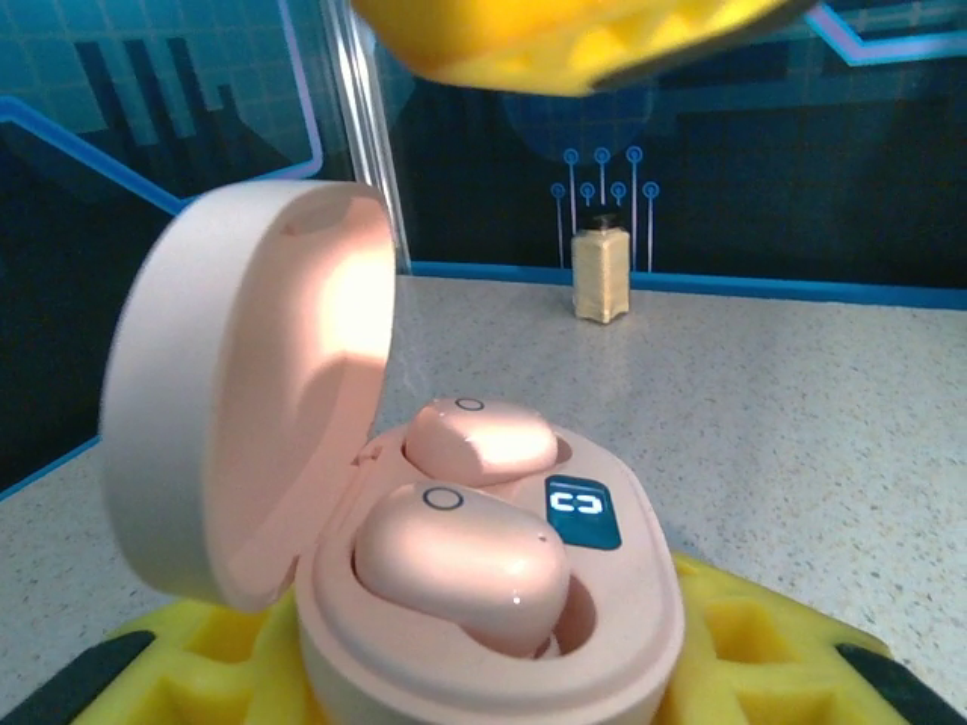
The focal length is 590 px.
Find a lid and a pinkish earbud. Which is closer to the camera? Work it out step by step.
Lid: pixel (197, 351), depth ~ 4.0 cm
Pinkish earbud: pixel (469, 441), depth ~ 7.8 cm
Comparison: 4.0 < 7.8
Closer to the camera: lid
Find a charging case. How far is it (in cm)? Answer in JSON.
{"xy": [283, 461], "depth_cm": 7.0}
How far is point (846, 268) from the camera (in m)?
0.601
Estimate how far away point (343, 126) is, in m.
0.754
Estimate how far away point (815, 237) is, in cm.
60.2
